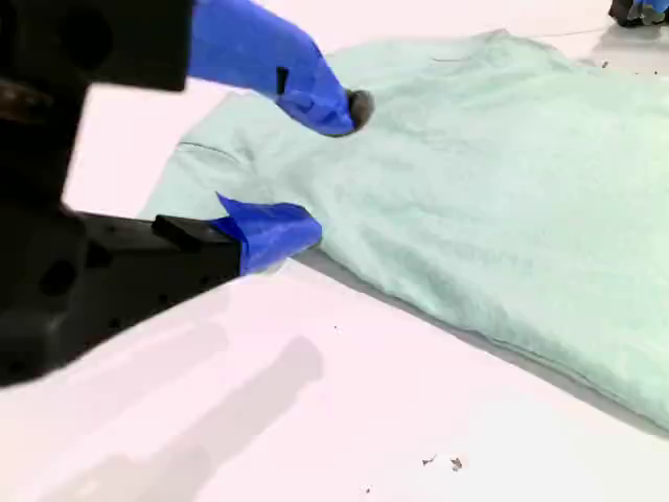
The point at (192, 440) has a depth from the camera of 4.6 in.
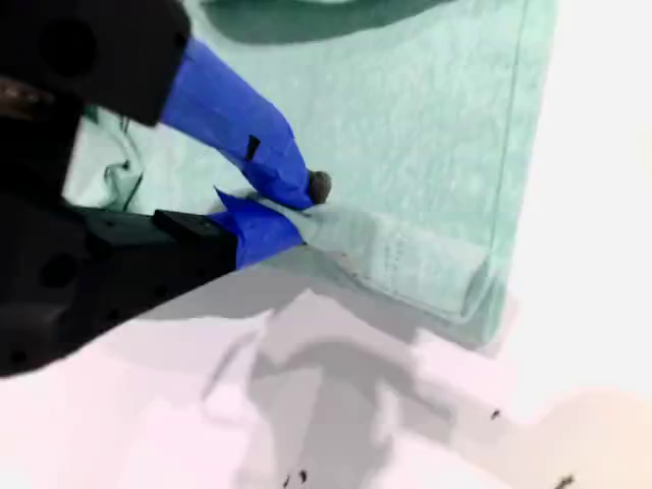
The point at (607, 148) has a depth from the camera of 3.6 in.
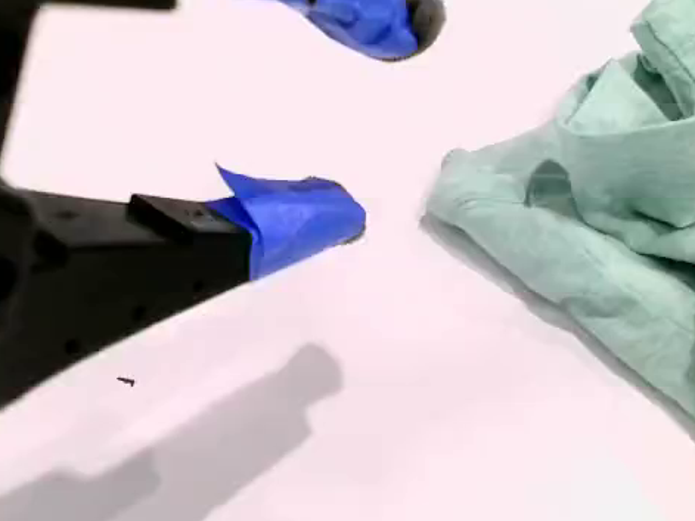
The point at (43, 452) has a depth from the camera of 5.6 in.
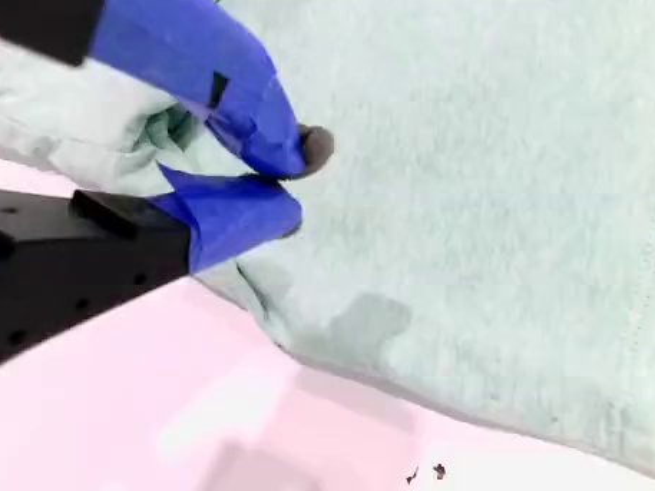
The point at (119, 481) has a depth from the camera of 6.7 in.
